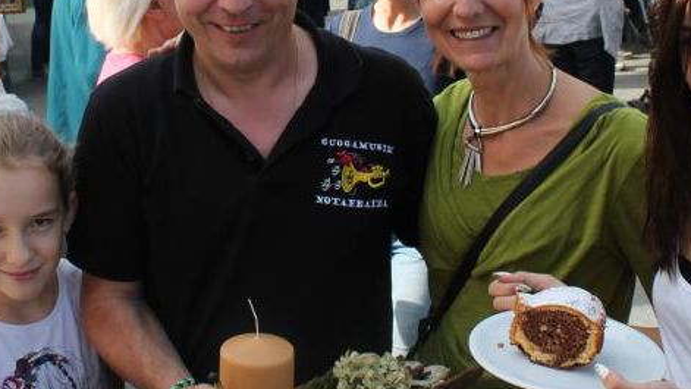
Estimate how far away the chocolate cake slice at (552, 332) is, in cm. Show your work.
Edge pixels: (509, 327), (605, 327)
Physical span ≈ 16.3 cm
Span in pixels = 605 - 509 = 96 px
Focal length ≈ 1030 px
Depth = focal length · physical span / span in pixels = 1030 · 16.3 / 96 = 174.9 cm
